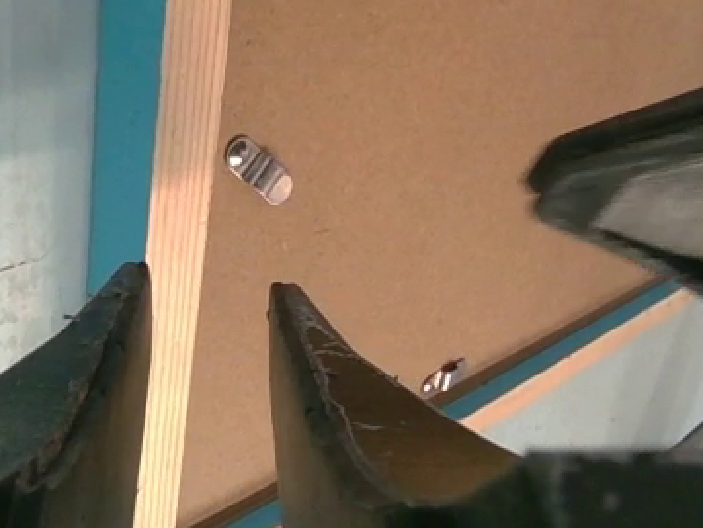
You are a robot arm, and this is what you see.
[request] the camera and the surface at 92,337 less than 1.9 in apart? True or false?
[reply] False.
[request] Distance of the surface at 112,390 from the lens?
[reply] 3.7 in.
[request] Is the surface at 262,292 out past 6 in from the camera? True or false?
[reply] True.
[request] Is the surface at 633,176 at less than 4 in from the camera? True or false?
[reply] False.
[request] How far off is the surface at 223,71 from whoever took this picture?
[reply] 6.5 in.
